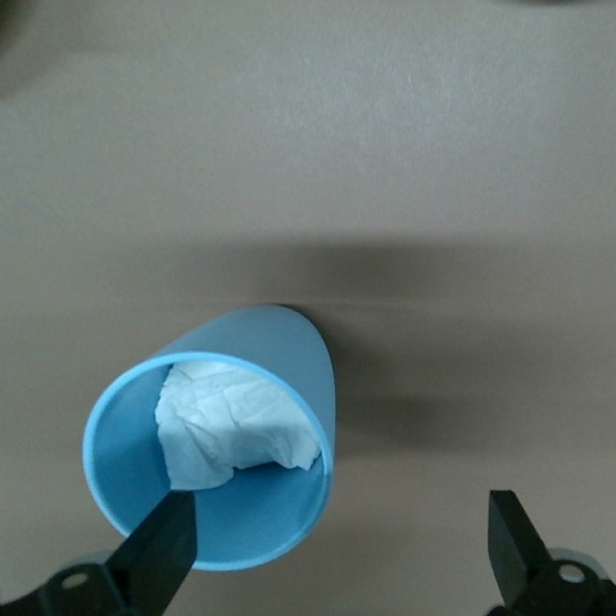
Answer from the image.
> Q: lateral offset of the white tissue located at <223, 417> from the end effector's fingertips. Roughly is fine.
Just about 5 cm left.
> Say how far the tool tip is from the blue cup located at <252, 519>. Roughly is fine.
About 4 cm straight-line.
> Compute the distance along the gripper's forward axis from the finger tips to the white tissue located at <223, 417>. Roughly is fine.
4 cm from the fingertips.
